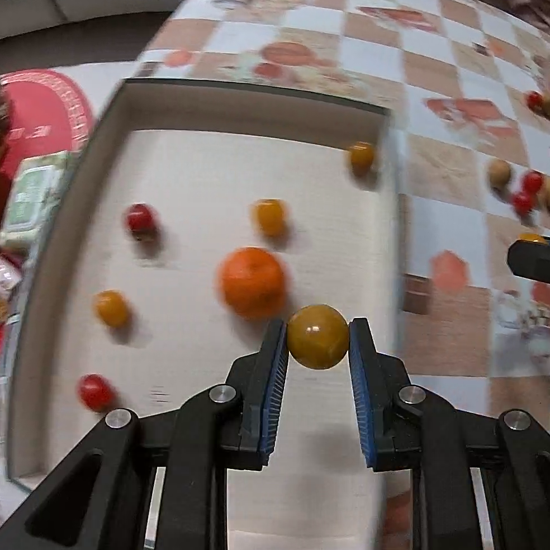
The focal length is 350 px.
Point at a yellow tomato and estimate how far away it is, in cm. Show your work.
Pixel: (317, 336)
Opposite edges: (318, 304), (318, 369)
Size in pixels = 369 - 304 = 65 px
True size ≈ 2.2 cm
Distance = focal length × true size / size in pixels = 350 × 2.2 / 65 = 11.8 cm
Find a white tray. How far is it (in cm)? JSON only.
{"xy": [181, 171], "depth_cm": 22.4}
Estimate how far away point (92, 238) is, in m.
0.194
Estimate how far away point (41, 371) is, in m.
0.150
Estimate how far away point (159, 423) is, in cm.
7.0
